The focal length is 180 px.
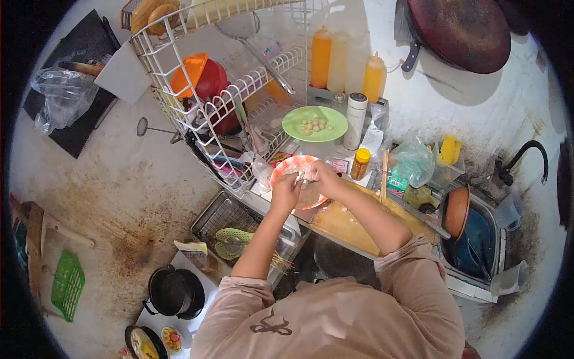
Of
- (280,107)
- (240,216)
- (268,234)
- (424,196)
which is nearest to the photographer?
(268,234)

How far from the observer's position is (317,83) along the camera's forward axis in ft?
1.995

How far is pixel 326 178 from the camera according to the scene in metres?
0.427

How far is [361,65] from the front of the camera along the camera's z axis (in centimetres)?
45.7

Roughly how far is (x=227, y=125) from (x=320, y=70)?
0.397m

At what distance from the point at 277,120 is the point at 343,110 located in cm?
25.2

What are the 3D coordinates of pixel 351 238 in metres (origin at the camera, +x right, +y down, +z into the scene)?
(0.171, 0.155, 0.490)

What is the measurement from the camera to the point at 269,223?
0.411 meters

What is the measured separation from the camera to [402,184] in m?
0.576

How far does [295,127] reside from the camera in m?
0.546

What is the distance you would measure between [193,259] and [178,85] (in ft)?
1.974

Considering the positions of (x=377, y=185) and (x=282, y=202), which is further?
(x=377, y=185)

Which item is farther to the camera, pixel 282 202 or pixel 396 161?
pixel 396 161

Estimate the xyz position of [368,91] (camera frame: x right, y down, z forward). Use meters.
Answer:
(0.262, -0.316, 0.529)

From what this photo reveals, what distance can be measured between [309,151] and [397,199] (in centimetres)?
34.8

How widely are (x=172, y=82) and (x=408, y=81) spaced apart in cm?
72.6

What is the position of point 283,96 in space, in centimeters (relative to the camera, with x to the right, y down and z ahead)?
(-3.6, -39.8, 76.6)

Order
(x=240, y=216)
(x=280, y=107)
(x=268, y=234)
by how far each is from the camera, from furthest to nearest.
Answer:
(x=240, y=216) → (x=280, y=107) → (x=268, y=234)

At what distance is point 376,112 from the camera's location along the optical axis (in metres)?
0.519

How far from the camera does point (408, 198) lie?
54.4 cm

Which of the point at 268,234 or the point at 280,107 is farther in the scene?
the point at 280,107

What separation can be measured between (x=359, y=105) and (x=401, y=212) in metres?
0.365

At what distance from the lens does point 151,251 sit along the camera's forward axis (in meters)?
0.565
